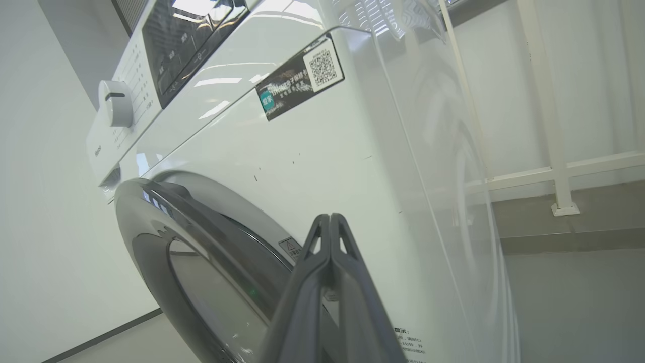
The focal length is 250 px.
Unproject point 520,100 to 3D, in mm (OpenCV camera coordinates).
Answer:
(538, -215, 645)

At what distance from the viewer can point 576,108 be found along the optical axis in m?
0.609

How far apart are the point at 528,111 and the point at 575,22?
0.218 meters

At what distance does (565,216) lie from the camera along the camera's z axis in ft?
2.216

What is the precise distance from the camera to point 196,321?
435 mm

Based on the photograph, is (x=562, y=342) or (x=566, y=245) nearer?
(x=562, y=342)

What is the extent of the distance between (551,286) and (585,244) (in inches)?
6.33

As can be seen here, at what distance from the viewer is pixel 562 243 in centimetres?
63.7

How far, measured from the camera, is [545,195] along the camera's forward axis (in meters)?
0.745

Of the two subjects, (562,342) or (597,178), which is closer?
(562,342)

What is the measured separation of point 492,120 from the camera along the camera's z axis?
0.695 metres

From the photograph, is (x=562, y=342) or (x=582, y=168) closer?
(x=562, y=342)

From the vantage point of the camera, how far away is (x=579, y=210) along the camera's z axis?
0.675 meters

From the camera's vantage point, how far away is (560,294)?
0.554 meters

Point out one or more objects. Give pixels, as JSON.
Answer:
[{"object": "big white washing machine", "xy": [327, 166]}]

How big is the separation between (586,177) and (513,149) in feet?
0.743

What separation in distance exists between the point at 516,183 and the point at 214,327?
84.9 centimetres

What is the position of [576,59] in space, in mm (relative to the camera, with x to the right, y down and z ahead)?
(629, -297, 570)
